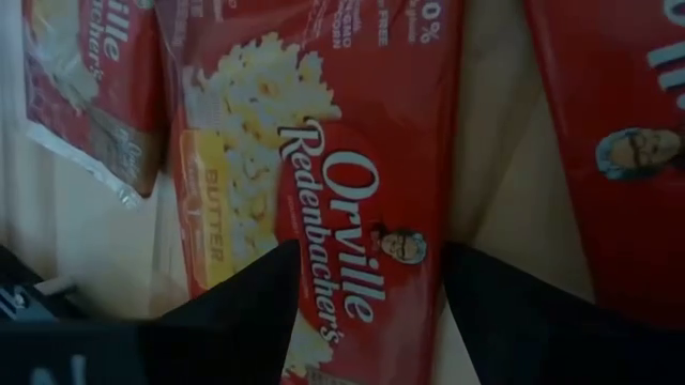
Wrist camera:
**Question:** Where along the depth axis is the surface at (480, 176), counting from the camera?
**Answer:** The z-distance from the camera to the surface at (480, 176) is 10.7 centimetres.

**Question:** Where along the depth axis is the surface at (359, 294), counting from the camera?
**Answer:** The z-distance from the camera to the surface at (359, 294) is 11.5 centimetres.

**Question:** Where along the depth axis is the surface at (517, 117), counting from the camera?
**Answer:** The z-distance from the camera to the surface at (517, 117) is 10.1 centimetres.

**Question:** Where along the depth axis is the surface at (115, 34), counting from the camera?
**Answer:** The z-distance from the camera to the surface at (115, 34) is 14.1 centimetres.

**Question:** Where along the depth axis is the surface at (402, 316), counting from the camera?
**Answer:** The z-distance from the camera to the surface at (402, 316) is 11.2 centimetres.

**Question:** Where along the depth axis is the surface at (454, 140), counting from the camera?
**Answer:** The z-distance from the camera to the surface at (454, 140) is 10.7 centimetres.

